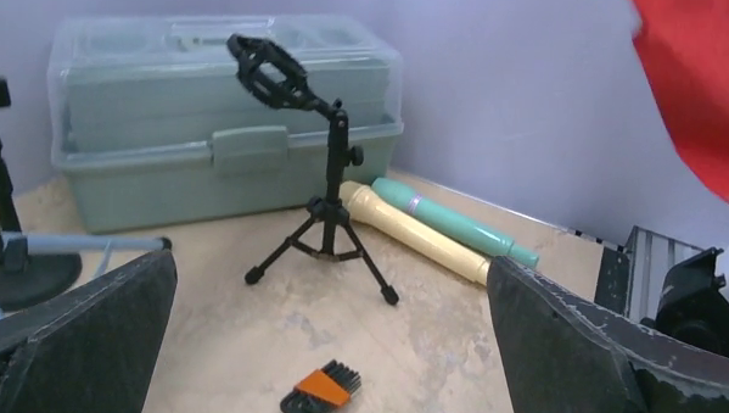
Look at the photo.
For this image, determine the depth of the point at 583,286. roughly 66.4 cm
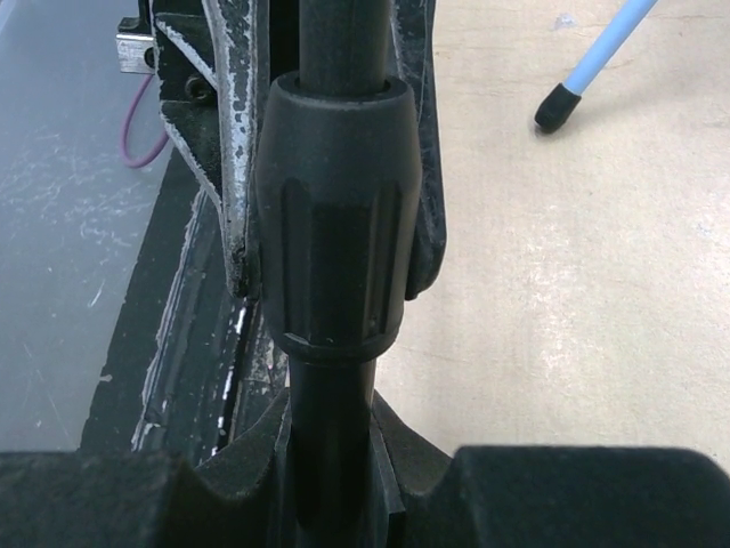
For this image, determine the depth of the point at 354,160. roughly 6.8 cm
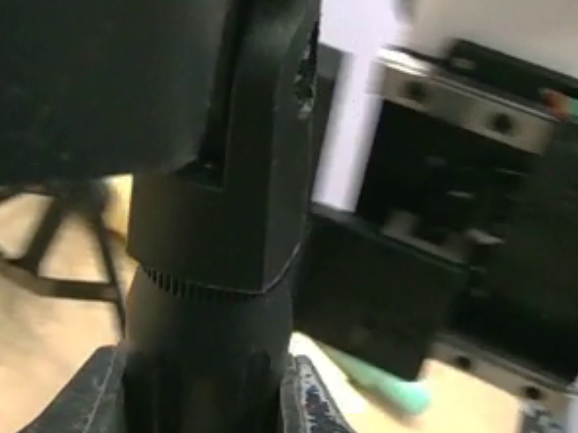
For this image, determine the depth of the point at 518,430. roughly 61.0 cm
